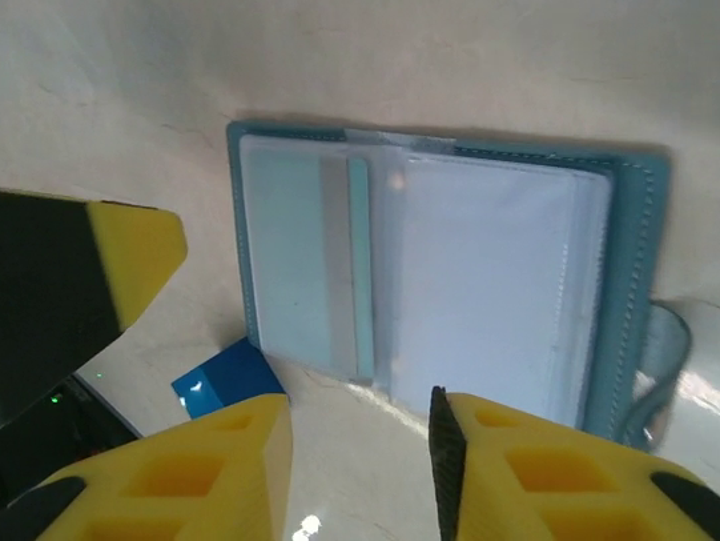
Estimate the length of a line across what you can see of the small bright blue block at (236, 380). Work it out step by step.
Real span ≈ 4.2 cm
Edges: (187, 410), (266, 363)
Span in the image = √((266 - 187)² + (410 - 363)²) = 92 px
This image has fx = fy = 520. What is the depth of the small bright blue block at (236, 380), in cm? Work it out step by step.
Depth = focal length × real span / span in the image = 520 × 4.2 / 92 = 23.7 cm
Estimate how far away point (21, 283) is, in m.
0.12
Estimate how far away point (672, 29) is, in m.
0.12
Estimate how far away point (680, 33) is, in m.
0.12
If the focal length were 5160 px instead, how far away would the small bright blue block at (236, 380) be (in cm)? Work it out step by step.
Depth = focal length × real span / span in the image = 5160 × 4.2 / 92 = 235.6 cm
